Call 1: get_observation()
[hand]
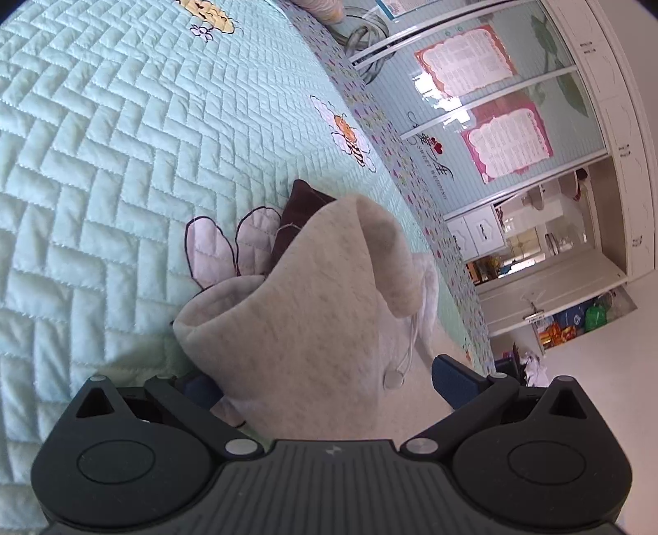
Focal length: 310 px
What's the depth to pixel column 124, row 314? 9.8 centimetres.
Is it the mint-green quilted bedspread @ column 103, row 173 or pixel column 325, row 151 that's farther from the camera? Pixel column 325, row 151.
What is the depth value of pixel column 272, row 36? 35.0 centimetres.
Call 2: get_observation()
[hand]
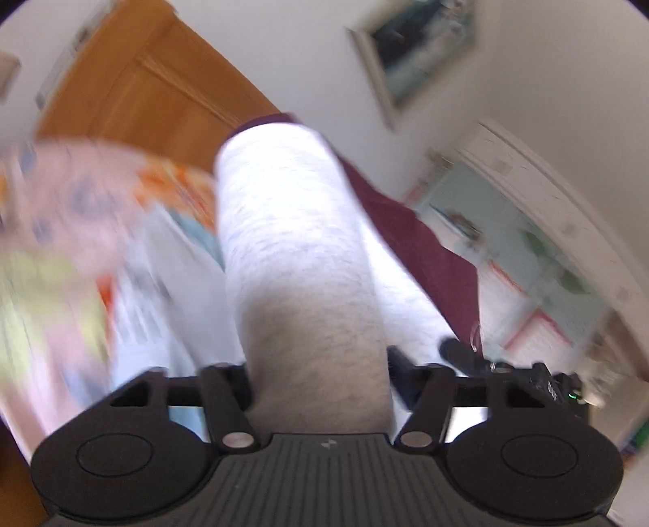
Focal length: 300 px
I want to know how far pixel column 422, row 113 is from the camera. 156.2 centimetres.
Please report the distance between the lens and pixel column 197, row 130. 62.3 centimetres.
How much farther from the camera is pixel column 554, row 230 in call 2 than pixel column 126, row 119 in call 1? 200.4 centimetres.
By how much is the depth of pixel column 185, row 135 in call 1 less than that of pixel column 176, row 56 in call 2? 27.6 centimetres.
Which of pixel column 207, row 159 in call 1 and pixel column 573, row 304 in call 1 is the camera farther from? Pixel column 573, row 304 in call 1.
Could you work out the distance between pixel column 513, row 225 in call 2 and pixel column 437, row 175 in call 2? 83.4 centimetres.
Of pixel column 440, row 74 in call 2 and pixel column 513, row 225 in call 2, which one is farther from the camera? Pixel column 513, row 225 in call 2.
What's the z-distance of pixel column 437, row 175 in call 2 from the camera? 255.1 centimetres.
